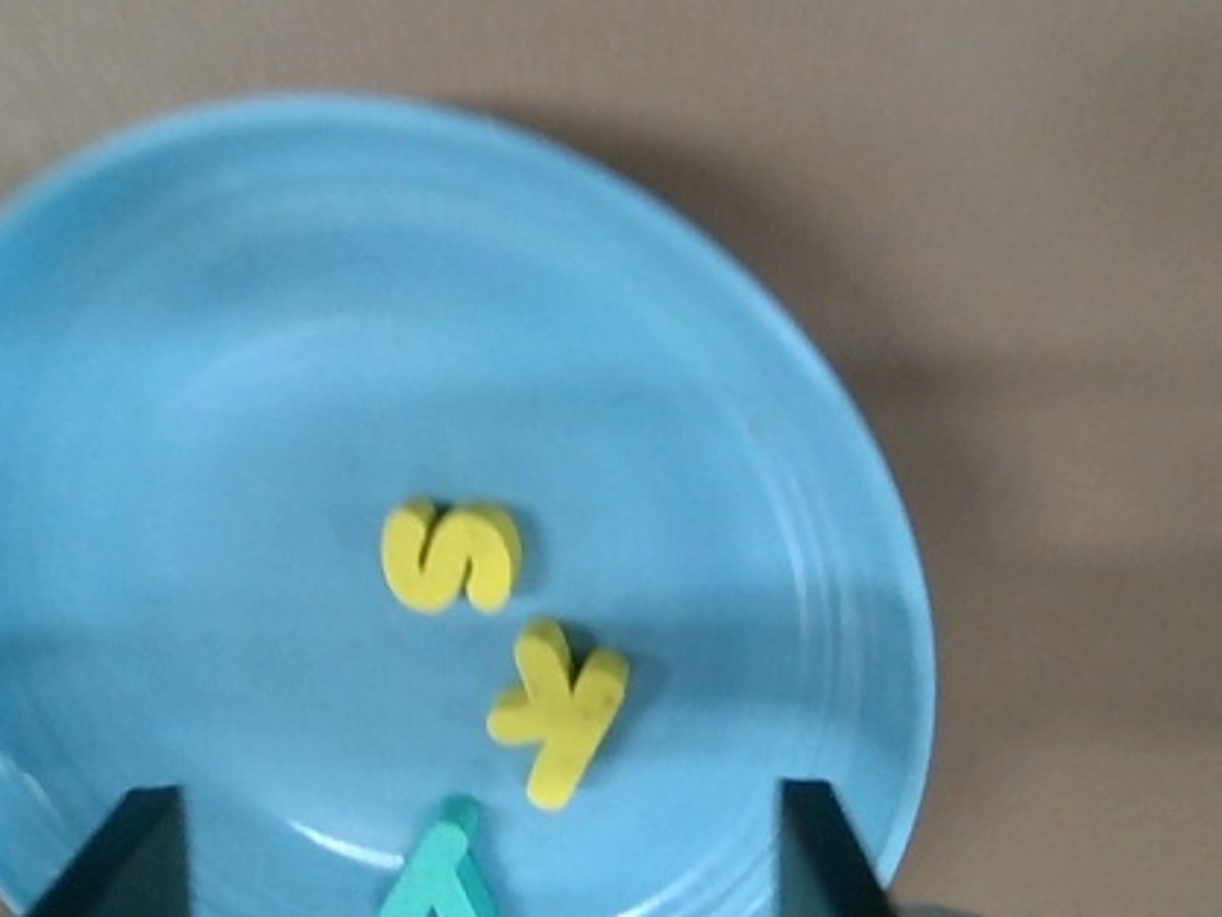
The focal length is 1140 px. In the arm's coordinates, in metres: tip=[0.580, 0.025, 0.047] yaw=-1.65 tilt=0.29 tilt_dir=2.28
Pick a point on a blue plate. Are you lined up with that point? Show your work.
Blue plate: at (139, 405)
Where the gripper would land: (552, 656)
Gap right in the picture ≈ -0.080 m
Gap up in the picture ≈ 0.044 m
Picture right, in the arm's axes = (cos(yaw), sin(yaw)) = (cos(-1.65), sin(-1.65)) = (-0.079, -0.997)
Picture up, in the arm's axes = (-sin(yaw), cos(yaw)) = (0.997, -0.079)
Move = gap right × picture right + gap up × picture up = -0.080 × (-0.079, -0.997) + 0.044 × (0.997, -0.079) = (0.050, 0.076) m
Target = tip + move = (0.580, 0.025) + (0.050, 0.076) = (0.630, 0.101) m
Distance to move = √(0.050² + 0.076²) = 0.091 m
Lined up (within 0.02 m)? 0.091 ≥ 0.02, so no
